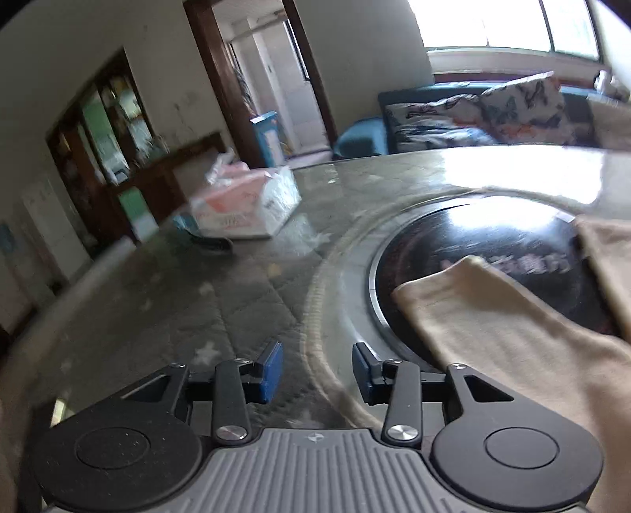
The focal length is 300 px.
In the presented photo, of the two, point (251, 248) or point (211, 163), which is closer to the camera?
point (251, 248)

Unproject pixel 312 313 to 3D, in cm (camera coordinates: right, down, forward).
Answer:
(-0.3, 2.5, 21.2)

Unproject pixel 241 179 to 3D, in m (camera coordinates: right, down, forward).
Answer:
(-0.089, -0.117, 0.327)

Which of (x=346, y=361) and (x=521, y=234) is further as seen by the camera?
(x=521, y=234)

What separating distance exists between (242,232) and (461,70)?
2510 mm

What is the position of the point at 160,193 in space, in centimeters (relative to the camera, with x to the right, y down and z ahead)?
(-141.2, -76.3, 229.7)

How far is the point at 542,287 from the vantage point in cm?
16.4

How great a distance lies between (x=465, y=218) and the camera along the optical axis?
25.6 cm

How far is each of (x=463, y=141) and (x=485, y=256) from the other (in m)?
1.47

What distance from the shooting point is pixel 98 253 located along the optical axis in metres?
3.27

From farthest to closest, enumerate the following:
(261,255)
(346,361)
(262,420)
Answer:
(261,255) → (346,361) → (262,420)

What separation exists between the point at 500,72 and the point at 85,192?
4.77 m

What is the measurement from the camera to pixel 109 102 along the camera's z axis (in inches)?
81.07

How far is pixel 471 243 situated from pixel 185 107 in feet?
8.51

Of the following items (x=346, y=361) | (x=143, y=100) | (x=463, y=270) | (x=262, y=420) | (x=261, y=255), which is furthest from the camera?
(x=143, y=100)

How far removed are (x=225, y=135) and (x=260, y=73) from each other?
210.0 centimetres

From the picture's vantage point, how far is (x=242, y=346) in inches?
7.93

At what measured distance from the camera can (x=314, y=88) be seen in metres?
1.75

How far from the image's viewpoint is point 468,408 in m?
0.06

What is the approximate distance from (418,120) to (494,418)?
1.81 m

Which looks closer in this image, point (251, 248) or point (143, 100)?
point (251, 248)

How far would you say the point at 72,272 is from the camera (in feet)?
9.31

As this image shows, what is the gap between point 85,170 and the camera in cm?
276.7
